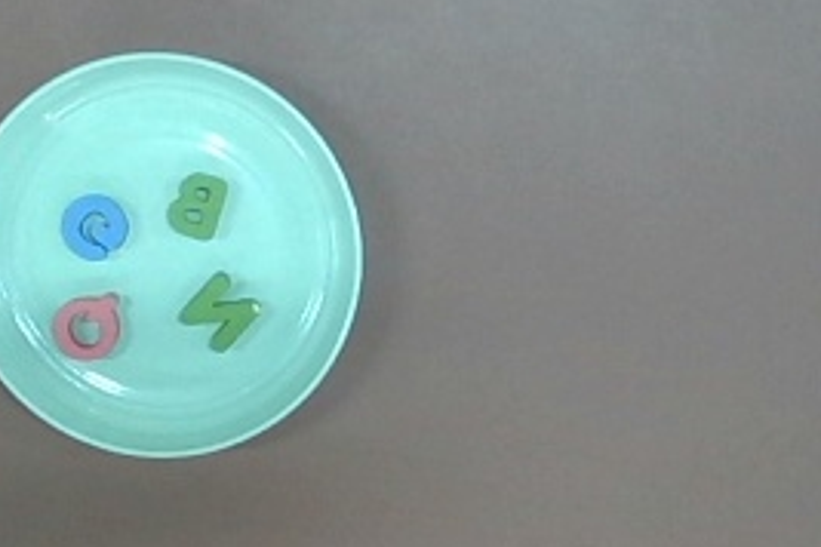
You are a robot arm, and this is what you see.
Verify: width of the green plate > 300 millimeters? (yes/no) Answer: No.
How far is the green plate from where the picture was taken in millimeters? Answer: 597 millimeters.
